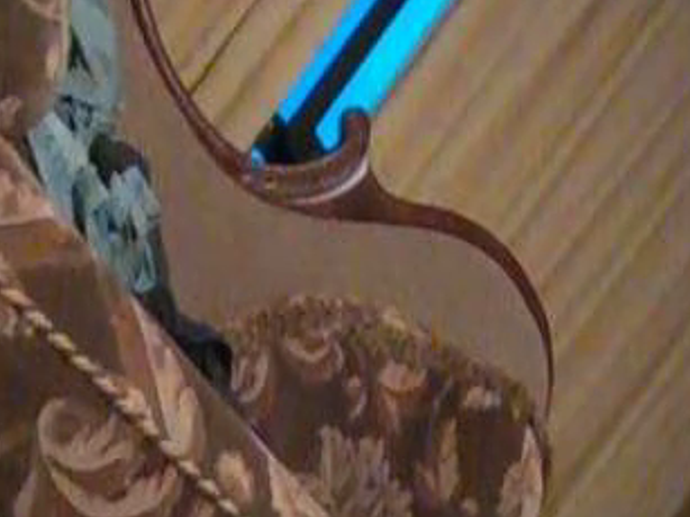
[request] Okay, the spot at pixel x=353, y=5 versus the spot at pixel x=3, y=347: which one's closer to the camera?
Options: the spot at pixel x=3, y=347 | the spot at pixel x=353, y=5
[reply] the spot at pixel x=3, y=347
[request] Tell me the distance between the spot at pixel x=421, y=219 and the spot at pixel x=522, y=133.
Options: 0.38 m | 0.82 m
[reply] 0.82 m
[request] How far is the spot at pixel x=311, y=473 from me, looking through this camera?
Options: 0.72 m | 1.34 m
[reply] 1.34 m
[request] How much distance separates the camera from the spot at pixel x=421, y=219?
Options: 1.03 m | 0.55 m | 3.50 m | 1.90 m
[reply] 1.90 m
